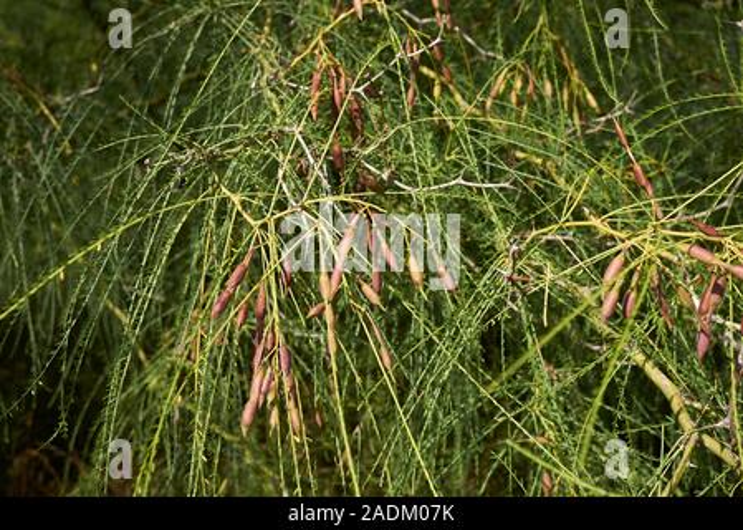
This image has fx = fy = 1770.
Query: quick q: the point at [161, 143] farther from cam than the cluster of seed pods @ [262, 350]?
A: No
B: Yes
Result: B
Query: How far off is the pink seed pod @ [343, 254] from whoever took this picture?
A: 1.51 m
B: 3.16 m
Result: A
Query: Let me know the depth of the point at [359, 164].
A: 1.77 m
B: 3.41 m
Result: A
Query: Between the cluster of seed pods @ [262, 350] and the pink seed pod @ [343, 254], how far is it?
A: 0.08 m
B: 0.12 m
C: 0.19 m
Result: B
